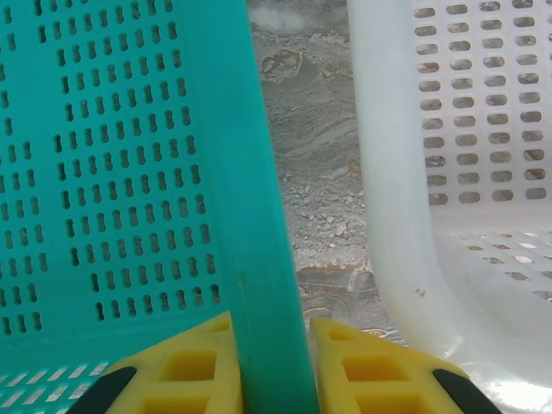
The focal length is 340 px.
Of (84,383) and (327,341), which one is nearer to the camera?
(327,341)

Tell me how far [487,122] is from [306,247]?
0.357 feet

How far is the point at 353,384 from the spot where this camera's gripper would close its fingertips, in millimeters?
36

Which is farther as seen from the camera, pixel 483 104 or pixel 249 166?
pixel 483 104

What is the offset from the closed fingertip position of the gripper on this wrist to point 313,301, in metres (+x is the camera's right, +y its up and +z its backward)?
(0.016, -0.013, -0.082)

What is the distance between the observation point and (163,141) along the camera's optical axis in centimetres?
16.1

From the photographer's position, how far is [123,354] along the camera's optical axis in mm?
158

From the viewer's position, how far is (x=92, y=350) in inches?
6.30

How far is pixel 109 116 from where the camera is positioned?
0.163 meters

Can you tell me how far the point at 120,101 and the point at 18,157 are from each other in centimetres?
5.9

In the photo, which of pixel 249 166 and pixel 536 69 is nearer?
pixel 249 166

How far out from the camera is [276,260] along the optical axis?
0.058 meters

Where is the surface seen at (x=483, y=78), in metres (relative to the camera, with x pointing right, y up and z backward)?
(0.101, 0.064, -0.166)

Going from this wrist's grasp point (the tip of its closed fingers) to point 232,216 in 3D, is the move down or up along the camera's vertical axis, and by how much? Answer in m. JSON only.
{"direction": "up", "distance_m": 0.033}

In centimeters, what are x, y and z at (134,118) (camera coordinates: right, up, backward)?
(-7.0, 4.3, -16.2)

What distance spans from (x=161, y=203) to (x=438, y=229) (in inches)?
5.33

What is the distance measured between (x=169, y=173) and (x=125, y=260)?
0.047m

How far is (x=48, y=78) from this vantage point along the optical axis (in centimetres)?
16.6

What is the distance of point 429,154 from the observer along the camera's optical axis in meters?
0.167

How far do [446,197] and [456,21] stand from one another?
89mm

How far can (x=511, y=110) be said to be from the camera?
164 millimetres

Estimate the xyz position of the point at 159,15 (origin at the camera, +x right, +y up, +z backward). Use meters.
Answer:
(-0.059, 0.094, -0.164)

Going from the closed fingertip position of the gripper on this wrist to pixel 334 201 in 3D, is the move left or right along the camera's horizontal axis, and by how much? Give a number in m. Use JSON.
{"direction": "right", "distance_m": 0.027}

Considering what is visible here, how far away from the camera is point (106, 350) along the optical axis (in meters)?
0.160

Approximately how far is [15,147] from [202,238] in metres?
0.104
